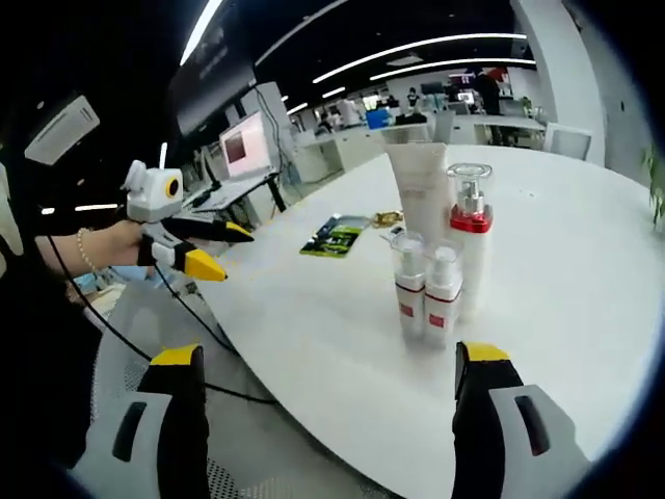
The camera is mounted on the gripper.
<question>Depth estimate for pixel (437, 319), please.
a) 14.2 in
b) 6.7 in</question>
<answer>b</answer>
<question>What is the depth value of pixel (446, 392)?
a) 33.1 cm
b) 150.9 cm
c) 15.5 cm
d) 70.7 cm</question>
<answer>c</answer>
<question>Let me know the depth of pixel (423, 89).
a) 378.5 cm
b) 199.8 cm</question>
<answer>a</answer>
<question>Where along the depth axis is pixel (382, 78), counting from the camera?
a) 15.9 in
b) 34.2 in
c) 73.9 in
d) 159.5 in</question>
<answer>d</answer>
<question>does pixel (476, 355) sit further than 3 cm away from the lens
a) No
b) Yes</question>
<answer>b</answer>
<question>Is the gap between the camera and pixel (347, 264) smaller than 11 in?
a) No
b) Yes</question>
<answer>a</answer>
